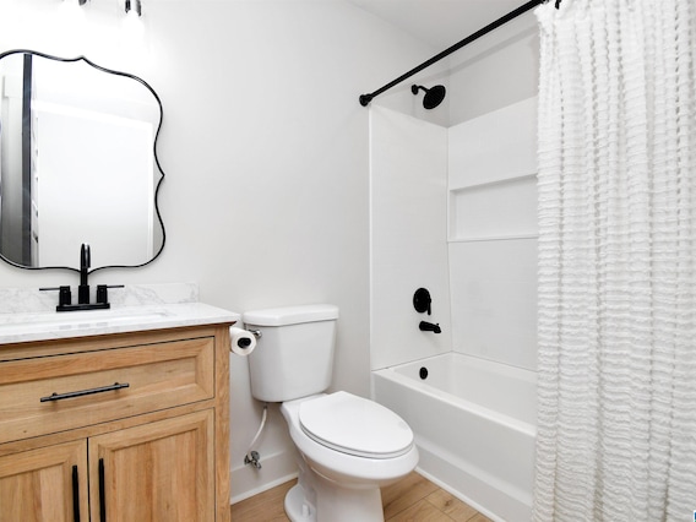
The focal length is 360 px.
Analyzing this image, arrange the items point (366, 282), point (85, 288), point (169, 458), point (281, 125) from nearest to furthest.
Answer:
point (169, 458)
point (85, 288)
point (281, 125)
point (366, 282)

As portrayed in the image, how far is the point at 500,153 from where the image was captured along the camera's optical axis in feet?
7.14

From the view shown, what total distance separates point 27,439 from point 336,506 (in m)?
1.00

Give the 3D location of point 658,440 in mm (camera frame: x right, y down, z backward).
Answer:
(913, 529, -1094)

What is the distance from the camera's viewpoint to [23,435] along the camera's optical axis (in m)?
0.79

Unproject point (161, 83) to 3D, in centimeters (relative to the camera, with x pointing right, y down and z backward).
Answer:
(-76, -72, -142)

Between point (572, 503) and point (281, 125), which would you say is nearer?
point (572, 503)

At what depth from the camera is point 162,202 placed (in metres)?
1.42

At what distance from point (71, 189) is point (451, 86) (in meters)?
2.39

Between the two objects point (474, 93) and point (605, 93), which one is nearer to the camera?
point (605, 93)

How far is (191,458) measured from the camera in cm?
102

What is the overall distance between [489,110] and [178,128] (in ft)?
6.21

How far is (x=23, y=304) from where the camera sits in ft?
3.76

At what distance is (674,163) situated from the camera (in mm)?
1084

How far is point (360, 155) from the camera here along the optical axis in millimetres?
2044

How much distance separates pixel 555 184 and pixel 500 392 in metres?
1.31

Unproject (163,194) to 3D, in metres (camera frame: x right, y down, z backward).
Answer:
(-0.75, -0.27, -1.42)

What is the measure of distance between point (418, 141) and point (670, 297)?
5.19 feet

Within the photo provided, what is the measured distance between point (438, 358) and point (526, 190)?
3.79ft

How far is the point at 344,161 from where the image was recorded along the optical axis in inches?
77.6

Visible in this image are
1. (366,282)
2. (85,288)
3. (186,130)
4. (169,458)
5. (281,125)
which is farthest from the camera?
(366,282)

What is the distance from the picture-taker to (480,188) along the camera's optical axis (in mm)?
2339

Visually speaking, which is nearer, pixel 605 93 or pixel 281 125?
pixel 605 93
